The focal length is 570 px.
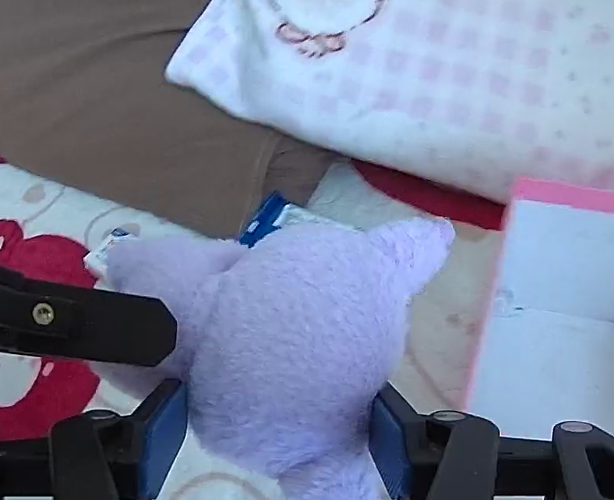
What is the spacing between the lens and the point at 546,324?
0.37 metres

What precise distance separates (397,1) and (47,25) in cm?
36.8

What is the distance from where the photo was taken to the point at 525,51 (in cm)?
38.2

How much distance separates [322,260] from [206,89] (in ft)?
1.16

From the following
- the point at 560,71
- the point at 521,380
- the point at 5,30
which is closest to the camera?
the point at 521,380

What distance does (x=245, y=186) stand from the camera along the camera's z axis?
1.501 feet

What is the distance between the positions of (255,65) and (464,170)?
17.4 centimetres

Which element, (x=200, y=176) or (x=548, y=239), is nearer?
(x=548, y=239)

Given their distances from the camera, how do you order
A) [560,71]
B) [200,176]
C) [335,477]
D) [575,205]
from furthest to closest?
1. [200,176]
2. [560,71]
3. [575,205]
4. [335,477]

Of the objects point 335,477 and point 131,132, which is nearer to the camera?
point 335,477

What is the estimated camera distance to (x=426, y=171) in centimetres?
43.4

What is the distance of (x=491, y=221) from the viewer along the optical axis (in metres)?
0.43

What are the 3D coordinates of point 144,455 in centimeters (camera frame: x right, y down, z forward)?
(-2.7, 3.4, 9.1)

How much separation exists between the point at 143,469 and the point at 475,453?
54 mm

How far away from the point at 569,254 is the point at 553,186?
0.168 ft

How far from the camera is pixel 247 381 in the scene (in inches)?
4.92

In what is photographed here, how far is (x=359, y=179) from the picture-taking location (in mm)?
496

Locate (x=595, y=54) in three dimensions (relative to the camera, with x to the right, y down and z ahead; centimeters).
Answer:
(21.2, -14.2, 37.0)

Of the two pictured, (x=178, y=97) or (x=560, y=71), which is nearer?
(x=560, y=71)

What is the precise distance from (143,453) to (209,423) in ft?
0.13

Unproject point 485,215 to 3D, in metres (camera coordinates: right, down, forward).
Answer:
(0.140, -0.027, 0.440)

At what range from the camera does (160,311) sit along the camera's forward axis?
13.1cm

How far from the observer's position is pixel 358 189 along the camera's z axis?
48.9 cm
